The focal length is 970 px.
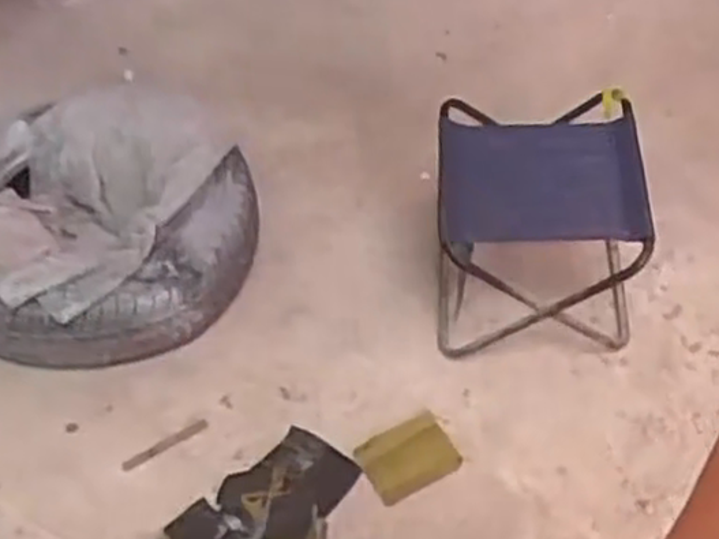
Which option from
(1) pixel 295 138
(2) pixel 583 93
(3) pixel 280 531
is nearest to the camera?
(3) pixel 280 531

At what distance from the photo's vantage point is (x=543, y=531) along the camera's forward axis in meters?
1.381

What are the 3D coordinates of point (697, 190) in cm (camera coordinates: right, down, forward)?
(66.1, -15.5, 186.6)

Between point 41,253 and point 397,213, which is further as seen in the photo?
point 397,213

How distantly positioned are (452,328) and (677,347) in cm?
37.1

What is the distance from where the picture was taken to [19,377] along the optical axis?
1.576m

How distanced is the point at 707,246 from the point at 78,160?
1.123 meters

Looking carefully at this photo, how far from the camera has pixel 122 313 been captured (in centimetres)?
147.0

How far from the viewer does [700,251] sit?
5.646 feet

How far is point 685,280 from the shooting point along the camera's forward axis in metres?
1.680

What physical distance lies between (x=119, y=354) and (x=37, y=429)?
0.548 feet

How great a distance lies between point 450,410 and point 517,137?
45.2cm

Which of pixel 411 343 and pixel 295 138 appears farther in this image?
pixel 295 138

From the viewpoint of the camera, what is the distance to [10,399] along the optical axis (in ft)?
5.102

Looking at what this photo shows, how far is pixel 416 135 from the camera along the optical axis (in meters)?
1.916

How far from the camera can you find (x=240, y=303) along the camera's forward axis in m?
1.648

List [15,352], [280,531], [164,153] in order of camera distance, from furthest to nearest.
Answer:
1. [164,153]
2. [15,352]
3. [280,531]

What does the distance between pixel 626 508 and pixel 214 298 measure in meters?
0.712

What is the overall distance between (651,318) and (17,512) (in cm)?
105.3

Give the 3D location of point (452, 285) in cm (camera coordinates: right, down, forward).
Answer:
(15.8, 2.8, 163.4)

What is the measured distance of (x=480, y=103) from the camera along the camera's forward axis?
225.6 centimetres

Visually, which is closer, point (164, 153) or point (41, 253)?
point (41, 253)

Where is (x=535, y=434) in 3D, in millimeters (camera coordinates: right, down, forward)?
(276, 259, 1504)
